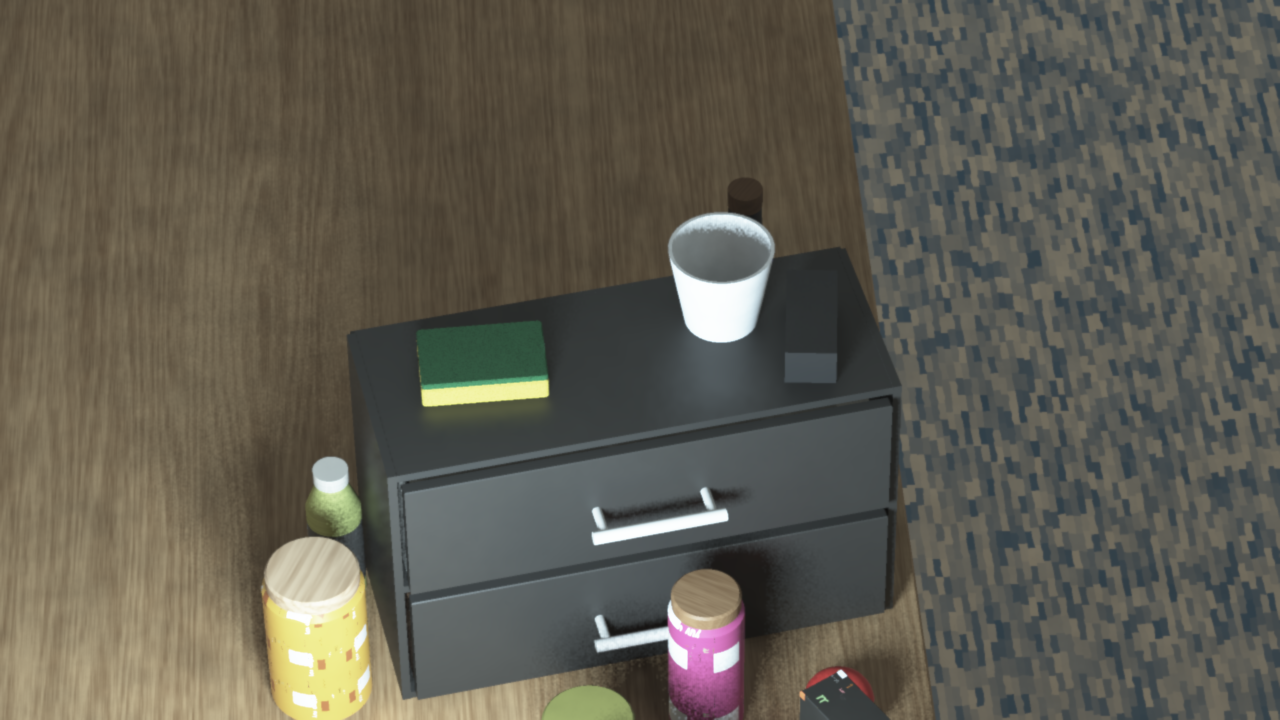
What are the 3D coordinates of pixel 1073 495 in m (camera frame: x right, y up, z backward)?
(0.501, -0.157, -5.254)

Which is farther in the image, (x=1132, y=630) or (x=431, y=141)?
(x=1132, y=630)

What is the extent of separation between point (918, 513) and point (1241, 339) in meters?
0.491

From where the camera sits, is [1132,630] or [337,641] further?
[1132,630]

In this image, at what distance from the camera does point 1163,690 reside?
5.035 metres

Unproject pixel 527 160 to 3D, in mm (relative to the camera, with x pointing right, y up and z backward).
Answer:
(-107, 191, -4344)

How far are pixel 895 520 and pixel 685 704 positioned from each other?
24.2cm

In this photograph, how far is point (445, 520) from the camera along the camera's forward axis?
3.696 m

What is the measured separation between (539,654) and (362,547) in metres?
0.190

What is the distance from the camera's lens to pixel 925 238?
5574 millimetres

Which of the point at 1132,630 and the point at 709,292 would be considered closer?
the point at 709,292

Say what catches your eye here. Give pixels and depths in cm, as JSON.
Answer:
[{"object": "sponge", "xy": [482, 363], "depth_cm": 372.2}, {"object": "cup", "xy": [721, 273], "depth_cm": 380.4}]

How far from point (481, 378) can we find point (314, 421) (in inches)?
16.45

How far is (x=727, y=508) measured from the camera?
12.357 ft

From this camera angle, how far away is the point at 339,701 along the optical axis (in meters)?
3.810

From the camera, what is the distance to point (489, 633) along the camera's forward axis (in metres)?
3.801

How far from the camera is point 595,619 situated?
12.528 ft

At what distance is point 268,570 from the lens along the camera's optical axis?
3.754 m
